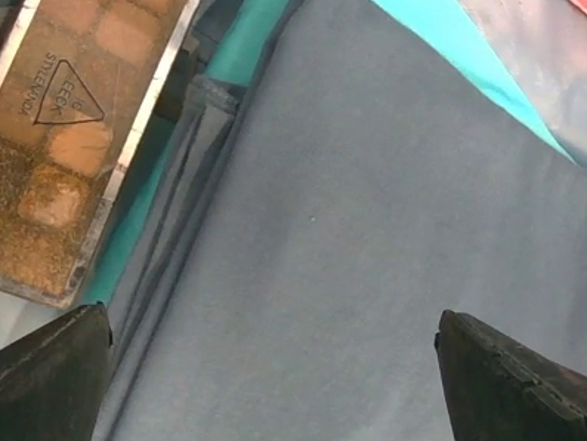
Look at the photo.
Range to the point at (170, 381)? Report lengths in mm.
Maybe 203 millimetres.

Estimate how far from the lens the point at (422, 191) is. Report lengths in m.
I'd estimate 0.238 metres.

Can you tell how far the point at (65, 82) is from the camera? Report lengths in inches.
It's about 8.2 inches away.

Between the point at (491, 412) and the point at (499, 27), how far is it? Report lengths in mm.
About 230 millimetres, straight-line.

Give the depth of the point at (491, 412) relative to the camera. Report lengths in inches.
About 4.3 inches.

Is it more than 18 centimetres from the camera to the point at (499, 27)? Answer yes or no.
yes

